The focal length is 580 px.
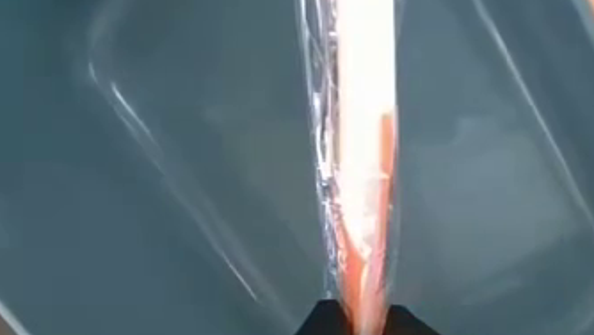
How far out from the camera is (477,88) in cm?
17.4

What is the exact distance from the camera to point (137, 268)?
17.4 centimetres

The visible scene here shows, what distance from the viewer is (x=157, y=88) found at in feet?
0.625

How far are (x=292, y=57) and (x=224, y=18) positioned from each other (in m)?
0.023

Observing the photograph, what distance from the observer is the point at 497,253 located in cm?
18.8

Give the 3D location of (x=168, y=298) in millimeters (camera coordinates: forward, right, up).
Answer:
(178, -40, -41)

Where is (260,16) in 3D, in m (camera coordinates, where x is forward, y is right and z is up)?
(0.178, -0.011, 0.044)

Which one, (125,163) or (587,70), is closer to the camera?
(587,70)

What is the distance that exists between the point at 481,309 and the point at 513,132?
0.061 metres

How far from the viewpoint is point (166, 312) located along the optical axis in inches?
6.87

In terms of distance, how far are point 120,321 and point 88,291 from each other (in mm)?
12

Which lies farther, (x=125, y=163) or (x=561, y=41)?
(x=125, y=163)

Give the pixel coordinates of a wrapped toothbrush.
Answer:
(351, 245)

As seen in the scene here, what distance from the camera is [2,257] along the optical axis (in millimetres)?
140

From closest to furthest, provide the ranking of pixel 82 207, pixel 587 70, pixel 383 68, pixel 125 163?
pixel 383 68 → pixel 587 70 → pixel 82 207 → pixel 125 163

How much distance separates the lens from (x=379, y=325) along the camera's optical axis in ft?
0.304

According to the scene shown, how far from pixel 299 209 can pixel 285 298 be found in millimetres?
34

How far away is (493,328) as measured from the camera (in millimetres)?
194
